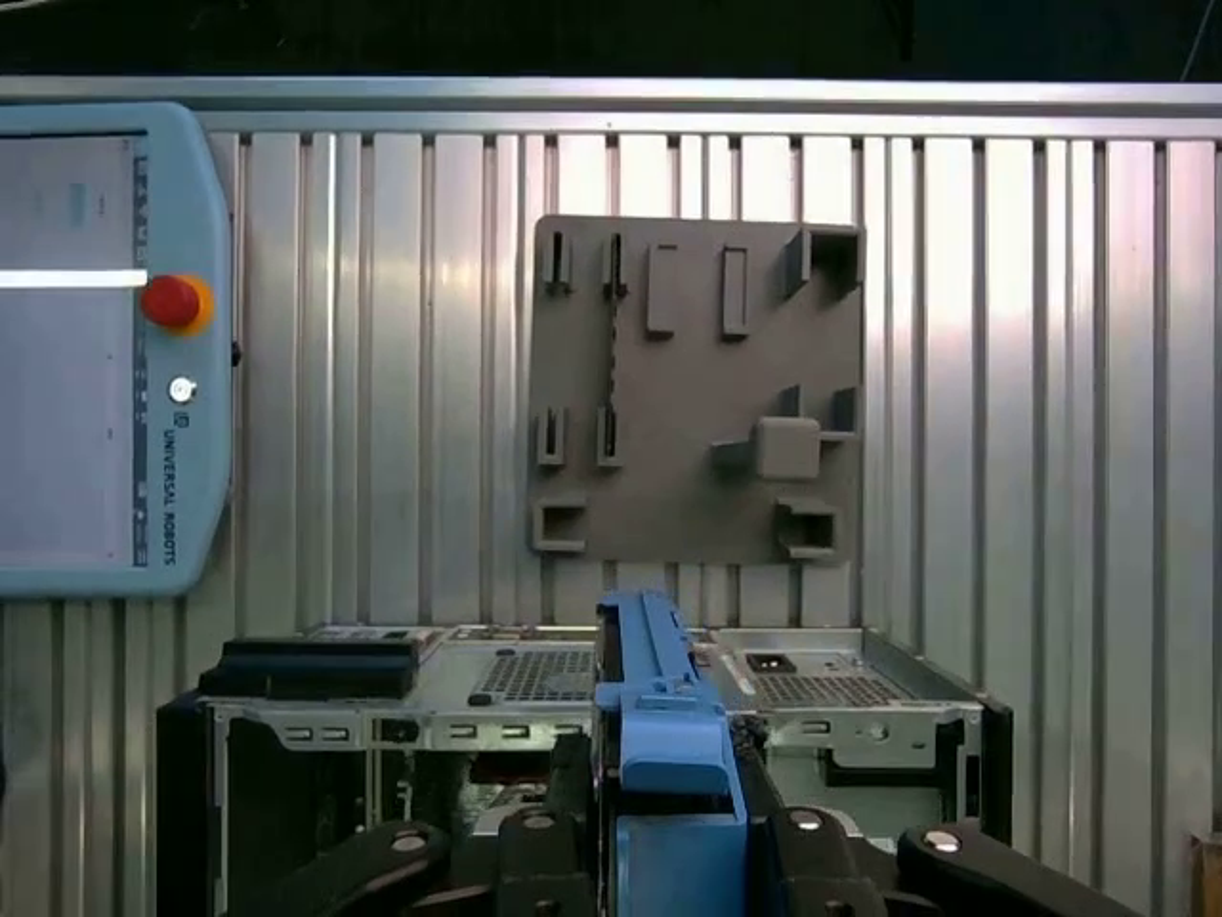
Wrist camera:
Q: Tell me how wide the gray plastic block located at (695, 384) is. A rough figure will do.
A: 198 mm.
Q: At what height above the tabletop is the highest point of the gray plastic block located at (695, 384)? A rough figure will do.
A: 145 mm.
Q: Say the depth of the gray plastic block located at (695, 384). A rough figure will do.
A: 474 mm.
